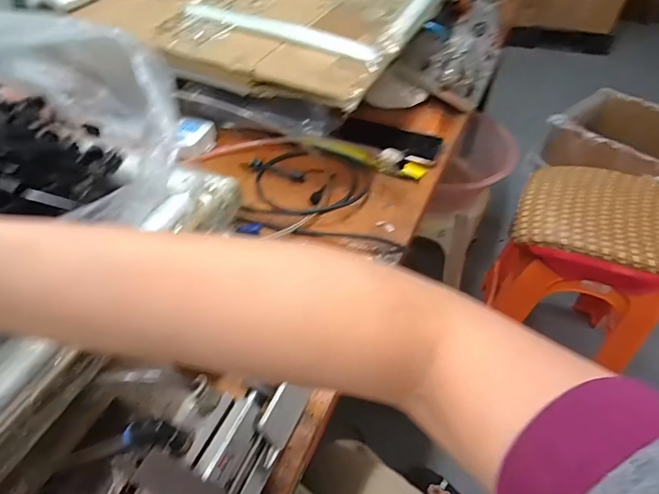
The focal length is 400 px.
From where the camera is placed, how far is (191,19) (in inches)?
24.02

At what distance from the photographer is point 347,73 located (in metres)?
0.540

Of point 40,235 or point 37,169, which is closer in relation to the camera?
point 40,235

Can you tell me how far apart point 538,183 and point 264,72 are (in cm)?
68.7

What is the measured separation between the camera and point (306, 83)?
1.697 feet

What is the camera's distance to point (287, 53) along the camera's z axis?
561mm

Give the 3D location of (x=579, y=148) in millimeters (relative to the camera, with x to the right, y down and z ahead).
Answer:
(706, -281, 1166)

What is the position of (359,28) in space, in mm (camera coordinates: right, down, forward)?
(46, -340, 622)

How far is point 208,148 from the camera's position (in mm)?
623

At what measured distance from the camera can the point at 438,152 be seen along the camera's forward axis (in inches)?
24.75

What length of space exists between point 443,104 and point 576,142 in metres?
0.684

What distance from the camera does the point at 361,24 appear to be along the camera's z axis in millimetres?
624

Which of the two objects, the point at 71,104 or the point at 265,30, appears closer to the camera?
the point at 71,104

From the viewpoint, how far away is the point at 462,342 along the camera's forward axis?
16.6cm

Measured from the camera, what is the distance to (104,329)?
16.9 cm

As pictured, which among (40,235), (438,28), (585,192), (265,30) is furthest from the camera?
(585,192)

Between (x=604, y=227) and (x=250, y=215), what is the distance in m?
0.718

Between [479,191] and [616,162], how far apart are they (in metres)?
0.450

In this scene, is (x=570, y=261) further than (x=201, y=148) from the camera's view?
Yes

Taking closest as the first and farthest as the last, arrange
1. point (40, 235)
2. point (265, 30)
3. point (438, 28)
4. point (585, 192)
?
point (40, 235) → point (265, 30) → point (438, 28) → point (585, 192)

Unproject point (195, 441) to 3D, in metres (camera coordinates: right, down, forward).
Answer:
(-0.086, 0.124, 0.250)

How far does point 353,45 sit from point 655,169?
3.108 ft

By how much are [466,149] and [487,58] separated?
1.545 feet
